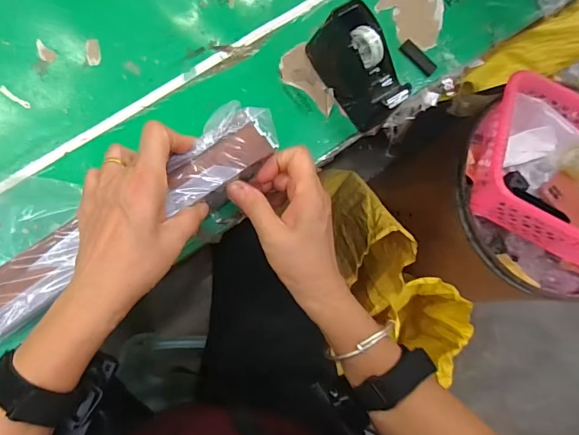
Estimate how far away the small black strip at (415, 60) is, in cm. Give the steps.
Endpoints: (402, 42), (433, 73)
True span ≈ 5.0 cm
Span in the image = sqrt((433 - 402)^2 + (73 - 42)^2) = 44 px
Focal length ≈ 410 px
Distance from the camera = focal length * true span / span in the image = 410 * 5.0 / 44 = 46.6 cm
